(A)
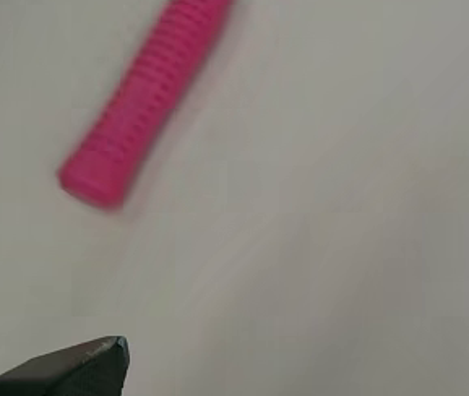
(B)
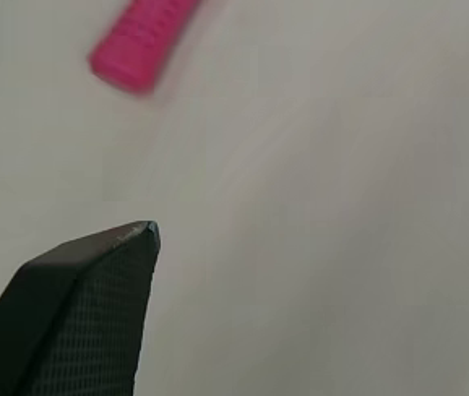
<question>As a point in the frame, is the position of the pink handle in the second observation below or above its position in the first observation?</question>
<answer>above</answer>
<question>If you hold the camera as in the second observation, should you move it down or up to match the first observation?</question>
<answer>up</answer>
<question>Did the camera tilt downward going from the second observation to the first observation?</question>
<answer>no</answer>
